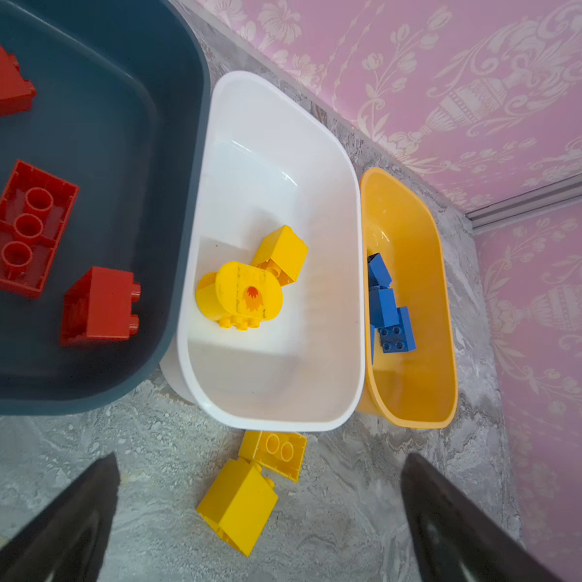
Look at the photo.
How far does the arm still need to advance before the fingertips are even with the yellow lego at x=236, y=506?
0.067 m

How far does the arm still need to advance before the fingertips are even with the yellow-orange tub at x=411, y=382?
0.235 m

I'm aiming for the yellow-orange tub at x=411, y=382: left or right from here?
right

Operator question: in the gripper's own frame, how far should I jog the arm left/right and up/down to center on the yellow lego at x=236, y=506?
left by 0.014 m and down by 0.125 m

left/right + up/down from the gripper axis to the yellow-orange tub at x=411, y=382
right by 0.183 m and down by 0.183 m

